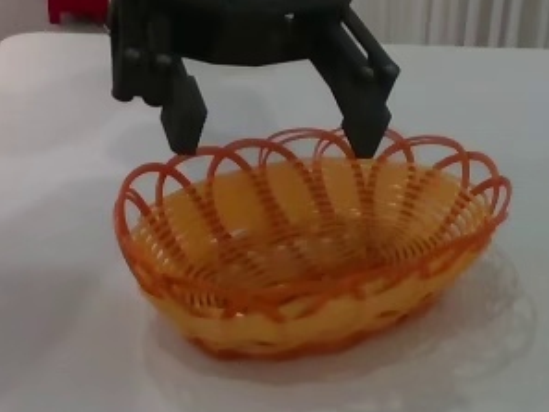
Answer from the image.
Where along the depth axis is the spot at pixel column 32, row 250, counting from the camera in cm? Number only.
50.9
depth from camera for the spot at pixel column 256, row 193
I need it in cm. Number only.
51.8
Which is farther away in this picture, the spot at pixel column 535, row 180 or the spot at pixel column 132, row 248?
spot at pixel column 535, row 180
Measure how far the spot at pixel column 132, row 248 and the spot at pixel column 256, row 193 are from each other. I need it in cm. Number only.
10.0
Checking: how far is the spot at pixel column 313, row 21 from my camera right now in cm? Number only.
45.8
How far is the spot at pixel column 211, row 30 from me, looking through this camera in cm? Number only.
44.2
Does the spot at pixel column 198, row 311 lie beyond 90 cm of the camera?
No
